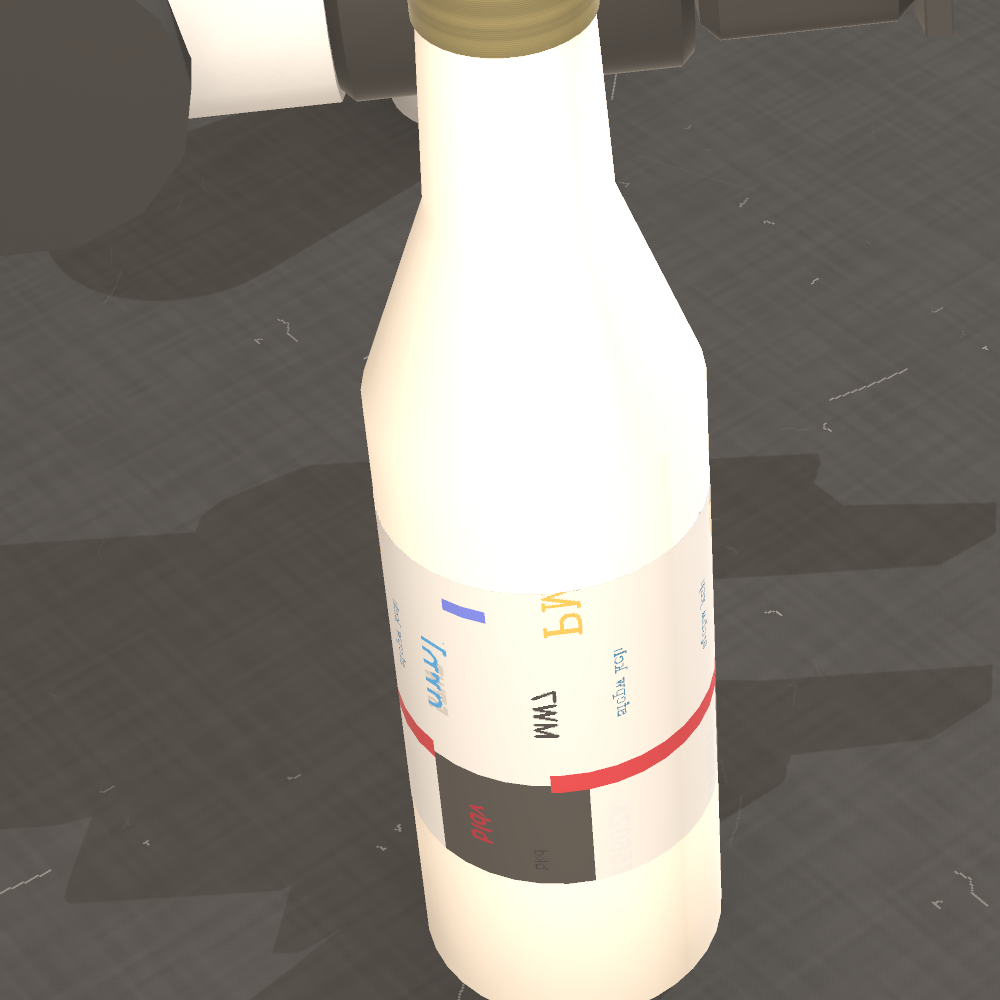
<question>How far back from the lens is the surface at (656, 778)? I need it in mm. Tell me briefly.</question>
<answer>The surface at (656, 778) sits about 559 mm away.</answer>
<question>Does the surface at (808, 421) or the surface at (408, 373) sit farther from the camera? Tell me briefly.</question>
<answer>Looks like the surface at (808, 421).</answer>
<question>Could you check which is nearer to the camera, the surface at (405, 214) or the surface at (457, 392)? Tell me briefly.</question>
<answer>I'd say the surface at (457, 392).</answer>
